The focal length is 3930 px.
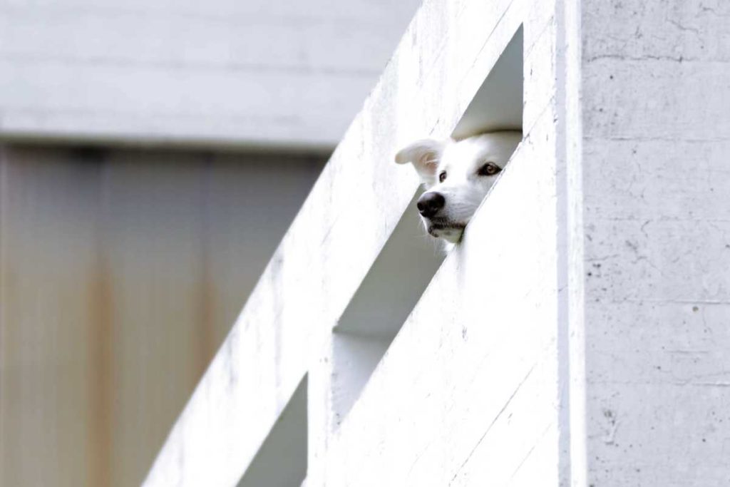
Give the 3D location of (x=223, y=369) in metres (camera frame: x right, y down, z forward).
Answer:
(-0.85, 0.75, 23.47)

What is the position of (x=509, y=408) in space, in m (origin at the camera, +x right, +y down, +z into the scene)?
(0.47, 0.54, 12.84)

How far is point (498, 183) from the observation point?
13602 millimetres

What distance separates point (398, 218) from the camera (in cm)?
1734

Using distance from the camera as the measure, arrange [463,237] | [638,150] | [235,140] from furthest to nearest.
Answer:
[235,140], [463,237], [638,150]

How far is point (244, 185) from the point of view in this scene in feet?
124

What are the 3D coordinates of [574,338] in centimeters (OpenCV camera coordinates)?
(63, 28, 1171)

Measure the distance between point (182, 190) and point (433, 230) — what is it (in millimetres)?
23024

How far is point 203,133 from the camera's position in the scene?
36469 mm

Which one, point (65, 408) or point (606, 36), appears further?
point (65, 408)

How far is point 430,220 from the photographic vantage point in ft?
49.6

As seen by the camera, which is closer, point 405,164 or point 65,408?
point 405,164

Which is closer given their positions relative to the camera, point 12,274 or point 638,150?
point 638,150

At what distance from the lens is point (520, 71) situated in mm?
14531

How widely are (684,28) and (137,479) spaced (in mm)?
25299

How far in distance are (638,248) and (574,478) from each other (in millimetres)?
739

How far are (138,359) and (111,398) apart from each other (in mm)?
549

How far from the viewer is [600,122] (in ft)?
39.2

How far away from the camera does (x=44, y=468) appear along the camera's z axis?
36.8 meters

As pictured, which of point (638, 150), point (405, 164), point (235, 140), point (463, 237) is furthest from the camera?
point (235, 140)

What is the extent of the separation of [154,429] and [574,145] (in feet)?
83.2

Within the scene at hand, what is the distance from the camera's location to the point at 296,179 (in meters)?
37.6

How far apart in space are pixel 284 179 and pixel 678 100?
25.7 m
